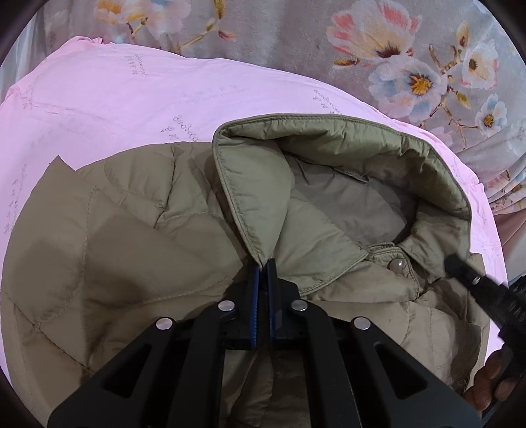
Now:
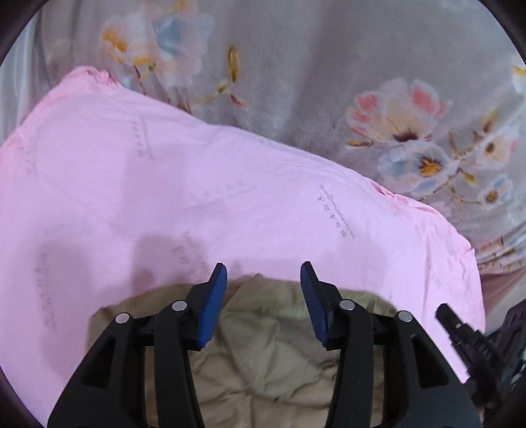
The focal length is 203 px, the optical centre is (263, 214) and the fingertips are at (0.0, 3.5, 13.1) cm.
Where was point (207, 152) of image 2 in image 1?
[199, 71]
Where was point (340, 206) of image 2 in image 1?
[338, 107]
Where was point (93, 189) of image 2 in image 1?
[87, 98]
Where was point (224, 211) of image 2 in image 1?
[218, 103]
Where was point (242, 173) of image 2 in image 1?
[234, 80]
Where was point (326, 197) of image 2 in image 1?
[321, 98]
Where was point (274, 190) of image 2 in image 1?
[267, 90]
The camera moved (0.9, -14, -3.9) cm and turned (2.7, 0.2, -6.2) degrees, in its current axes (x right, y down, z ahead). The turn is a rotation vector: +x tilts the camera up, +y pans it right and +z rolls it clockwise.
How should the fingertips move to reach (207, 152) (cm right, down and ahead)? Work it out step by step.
Match in image 1: (199, 71)
Lens distortion: too large to triangulate
Estimated depth ≈ 32.4 cm
Right of the camera ≈ -9.4 cm
Down from the camera ≈ -10.4 cm
From the fingertips = (right, down, depth) − fingertips = (-9.4, -10.4, 32.4) − (0.0, 3.5, 13.1) = (-9.4, -13.9, 19.3) cm
Between the fingers? no
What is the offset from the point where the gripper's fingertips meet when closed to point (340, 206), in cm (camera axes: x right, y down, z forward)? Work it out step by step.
Match in image 1: (338, 107)
Lens distortion: too large to triangulate
Estimated depth ≈ 34.6 cm
Right of the camera ≈ 13.9 cm
Down from the camera ≈ -1.5 cm
From the fingertips = (right, down, depth) − fingertips = (13.9, -1.5, 34.6) − (0.0, 3.5, 13.1) = (13.9, -5.0, 21.5) cm
Between the fingers? no
